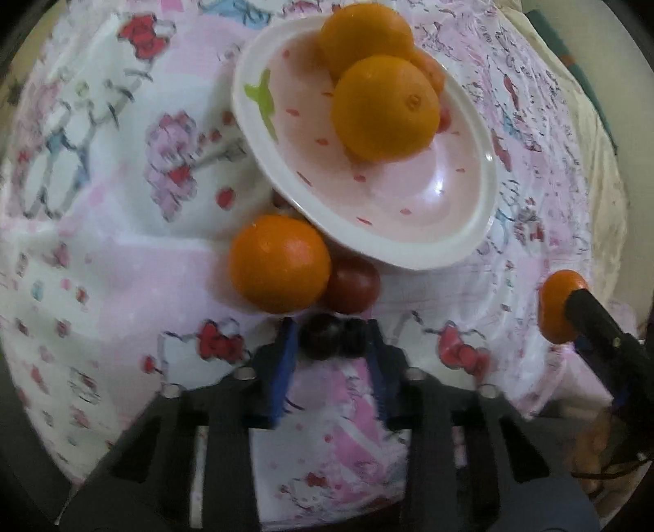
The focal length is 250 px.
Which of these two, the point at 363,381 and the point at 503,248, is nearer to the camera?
the point at 363,381

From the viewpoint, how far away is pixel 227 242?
0.111 meters

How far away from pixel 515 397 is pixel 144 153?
14.71 inches

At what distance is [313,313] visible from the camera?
0.417 ft

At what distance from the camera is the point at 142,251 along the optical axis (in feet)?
0.292

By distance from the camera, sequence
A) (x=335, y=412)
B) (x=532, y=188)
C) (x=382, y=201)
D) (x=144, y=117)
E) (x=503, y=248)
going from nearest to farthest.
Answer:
(x=144, y=117) → (x=335, y=412) → (x=382, y=201) → (x=503, y=248) → (x=532, y=188)

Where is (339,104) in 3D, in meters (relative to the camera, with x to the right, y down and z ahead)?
(0.006, -0.078, 0.108)

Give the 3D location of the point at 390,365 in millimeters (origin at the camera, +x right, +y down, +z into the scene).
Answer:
(22, 37, 82)

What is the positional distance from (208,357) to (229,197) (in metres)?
0.075

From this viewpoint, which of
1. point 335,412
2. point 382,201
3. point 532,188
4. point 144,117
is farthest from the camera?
point 532,188

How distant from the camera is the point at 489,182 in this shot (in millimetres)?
160

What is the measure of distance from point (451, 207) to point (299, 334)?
0.133 metres

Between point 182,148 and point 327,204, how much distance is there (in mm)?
77

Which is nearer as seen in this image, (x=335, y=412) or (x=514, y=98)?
(x=335, y=412)

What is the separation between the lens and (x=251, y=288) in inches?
3.56

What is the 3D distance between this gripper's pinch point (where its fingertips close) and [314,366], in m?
0.022

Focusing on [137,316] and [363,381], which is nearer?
[137,316]

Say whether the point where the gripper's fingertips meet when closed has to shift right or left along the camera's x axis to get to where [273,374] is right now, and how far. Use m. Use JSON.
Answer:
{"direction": "left", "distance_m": 0.018}

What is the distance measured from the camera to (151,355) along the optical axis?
0.278 feet

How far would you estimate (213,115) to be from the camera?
0.103 metres

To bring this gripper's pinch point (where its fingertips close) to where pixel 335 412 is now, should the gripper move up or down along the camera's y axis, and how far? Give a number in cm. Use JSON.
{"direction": "down", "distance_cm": 4.9}

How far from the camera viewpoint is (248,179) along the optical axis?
11.3 cm

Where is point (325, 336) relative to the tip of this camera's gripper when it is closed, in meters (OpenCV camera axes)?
(-0.001, 0.001, -0.012)

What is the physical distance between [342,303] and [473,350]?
0.115 m

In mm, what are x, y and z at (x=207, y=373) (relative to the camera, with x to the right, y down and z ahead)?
(-56, 51, 98)

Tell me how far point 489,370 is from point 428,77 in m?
0.229

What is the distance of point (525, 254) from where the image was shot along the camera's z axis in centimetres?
22.0
